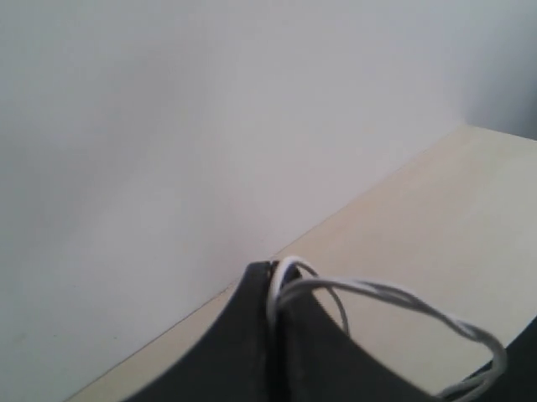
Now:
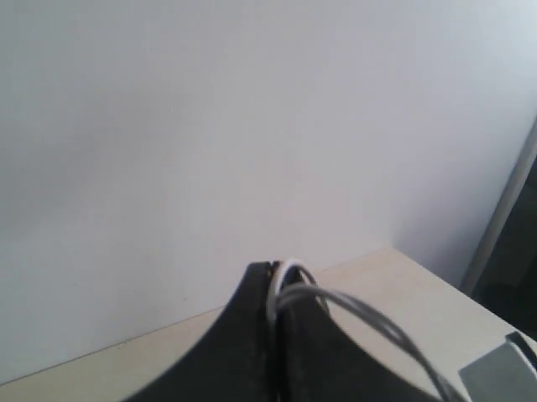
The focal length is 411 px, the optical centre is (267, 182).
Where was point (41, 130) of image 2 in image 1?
[67, 127]
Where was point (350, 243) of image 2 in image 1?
[415, 135]
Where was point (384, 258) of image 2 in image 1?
[459, 138]
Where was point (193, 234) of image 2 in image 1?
[248, 177]
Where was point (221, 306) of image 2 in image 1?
[302, 235]
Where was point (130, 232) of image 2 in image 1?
[188, 193]
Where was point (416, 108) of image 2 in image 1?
out of view
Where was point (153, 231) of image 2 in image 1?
[209, 186]
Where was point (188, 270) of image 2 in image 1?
[257, 211]
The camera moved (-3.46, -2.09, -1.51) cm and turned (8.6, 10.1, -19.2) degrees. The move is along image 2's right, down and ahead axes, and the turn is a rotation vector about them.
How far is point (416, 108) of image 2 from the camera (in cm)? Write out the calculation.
In image 1: out of view, so can't triangulate
Estimated depth ≈ 77.7 cm
